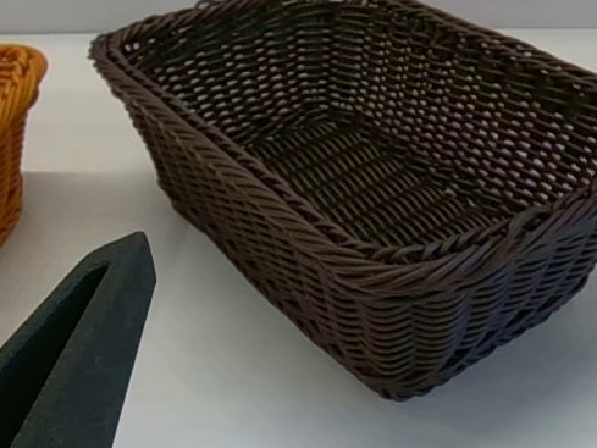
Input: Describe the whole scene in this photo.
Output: An empty, dark brown woven basket sits on a pale, smooth surface. Part of an orange woven basket shows at the left edge. A dark gripper finger reaches in from the lower left.
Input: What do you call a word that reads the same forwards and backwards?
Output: A word that reads the same in both directions is called a palindrome.
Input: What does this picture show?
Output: It shows a gripper's close view of an empty dark woven basket on a pale surface, with part of an orange one beside it.
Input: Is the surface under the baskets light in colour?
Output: Yes, the surface is a pale, whitish colour.
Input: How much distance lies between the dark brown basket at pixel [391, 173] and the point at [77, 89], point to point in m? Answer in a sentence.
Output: The distance from the dark brown basket at pixel [391, 173] to the point at [77, 89] is 0.300m.
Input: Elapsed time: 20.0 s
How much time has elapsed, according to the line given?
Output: 20.0 seconds
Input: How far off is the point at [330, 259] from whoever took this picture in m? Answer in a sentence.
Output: The picture puts the point at [330, 259] at a depth of 0.309m.
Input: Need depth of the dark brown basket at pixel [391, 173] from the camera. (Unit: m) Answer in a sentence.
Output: The estimated depth of the dark brown basket at pixel [391, 173] from the camera is 0.502m.
